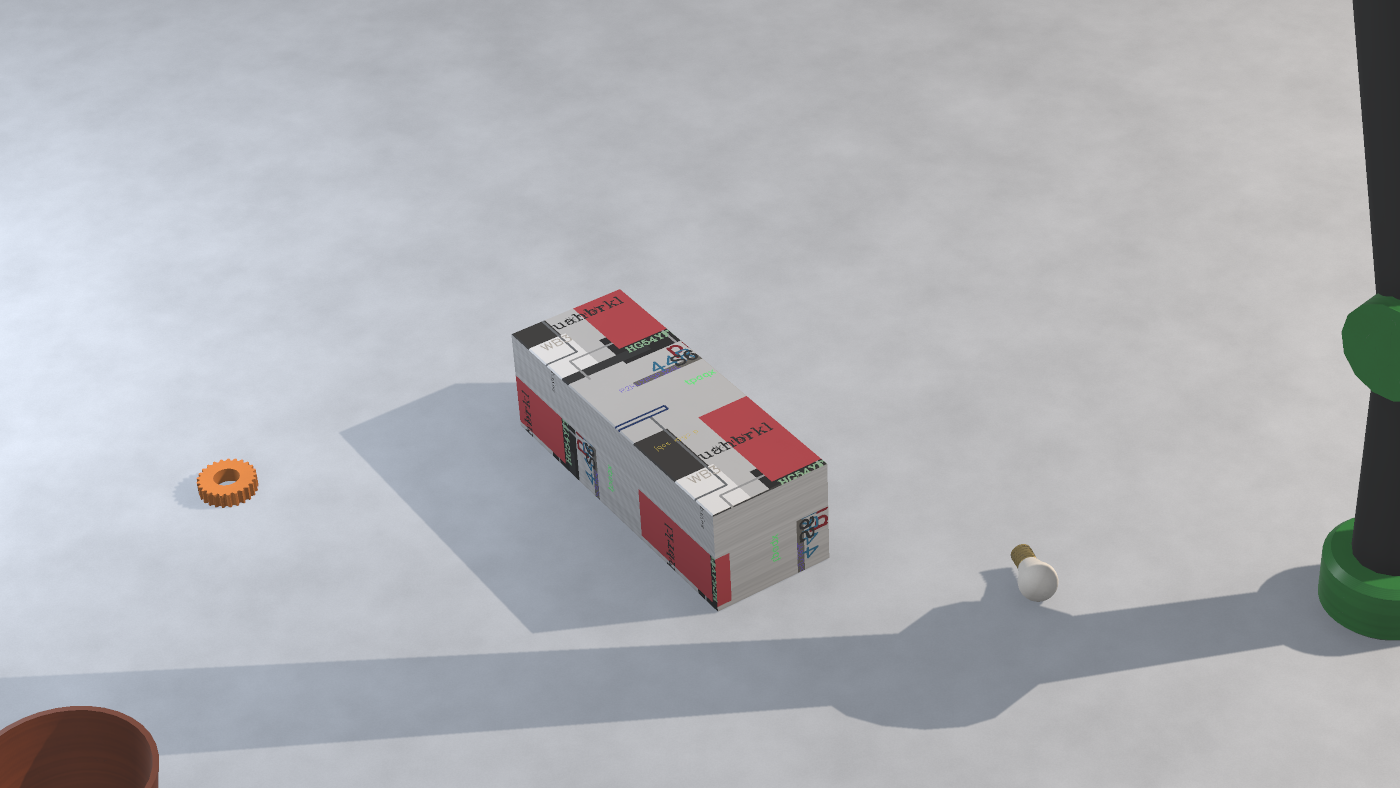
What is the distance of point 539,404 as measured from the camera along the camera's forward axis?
1.60 meters

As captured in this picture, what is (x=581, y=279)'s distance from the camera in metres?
1.76

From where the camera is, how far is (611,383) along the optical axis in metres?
1.56

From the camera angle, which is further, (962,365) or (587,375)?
(962,365)

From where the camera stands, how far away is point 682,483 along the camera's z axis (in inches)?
58.41

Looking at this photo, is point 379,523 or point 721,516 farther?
point 379,523

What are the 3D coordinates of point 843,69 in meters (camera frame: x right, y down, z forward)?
(0.099, -0.224, 1.946)

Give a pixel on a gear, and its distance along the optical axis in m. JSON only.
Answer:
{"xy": [230, 491], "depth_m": 1.588}

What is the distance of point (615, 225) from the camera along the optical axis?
5.915ft

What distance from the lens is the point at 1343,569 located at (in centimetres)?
145.4

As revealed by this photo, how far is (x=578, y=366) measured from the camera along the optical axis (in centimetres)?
157.0

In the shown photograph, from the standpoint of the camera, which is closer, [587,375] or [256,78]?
[587,375]

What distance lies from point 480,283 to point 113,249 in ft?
0.80

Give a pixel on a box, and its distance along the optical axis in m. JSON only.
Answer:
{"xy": [672, 448], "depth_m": 1.508}

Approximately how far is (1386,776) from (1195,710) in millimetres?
100

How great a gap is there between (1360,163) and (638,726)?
67.9 centimetres

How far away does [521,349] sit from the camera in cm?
159.5

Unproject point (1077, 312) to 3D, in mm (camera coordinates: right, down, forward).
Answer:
(228, -49, 1705)

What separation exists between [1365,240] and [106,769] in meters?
0.85
